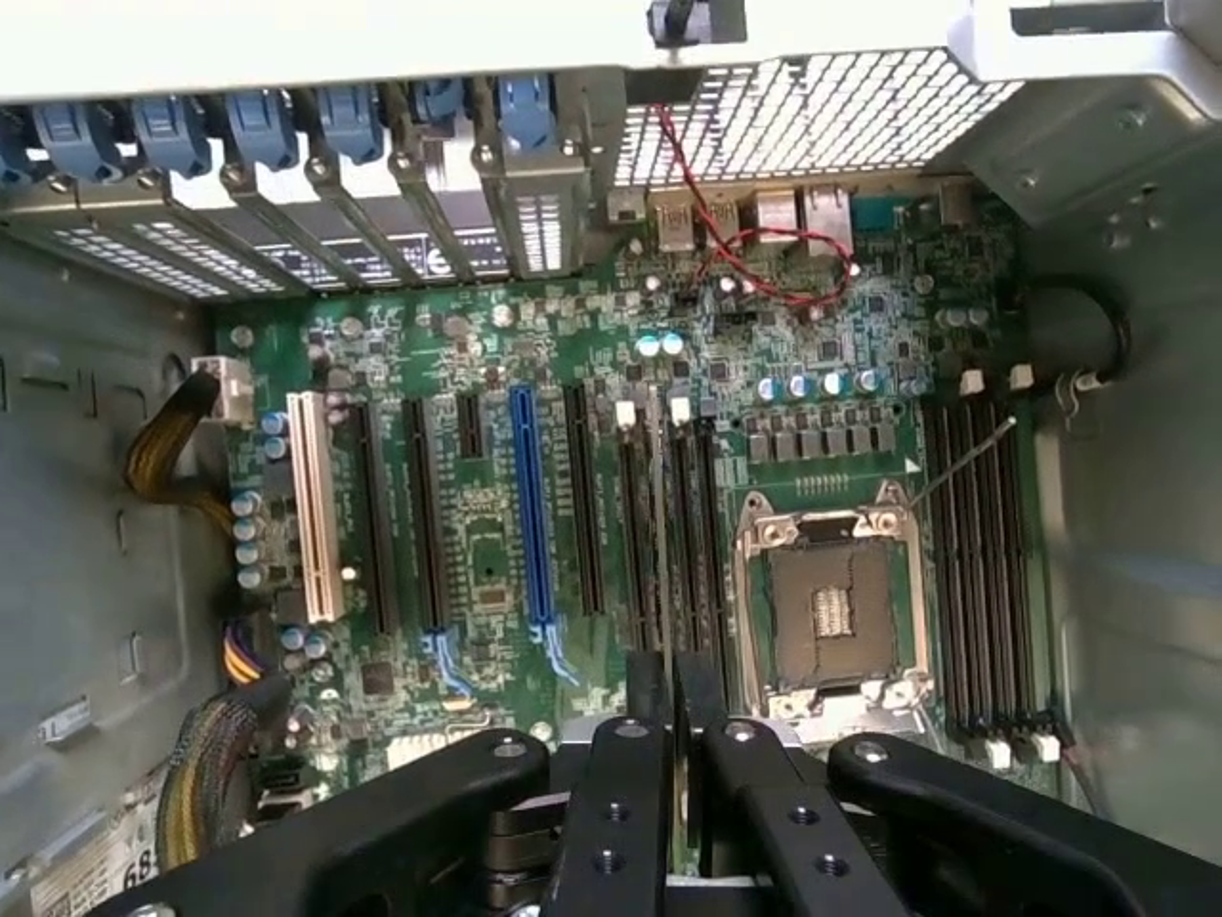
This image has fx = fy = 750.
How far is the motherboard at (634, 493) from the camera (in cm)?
30.1
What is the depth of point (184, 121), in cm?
16.8
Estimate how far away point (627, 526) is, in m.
0.300
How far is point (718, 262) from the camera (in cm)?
30.1
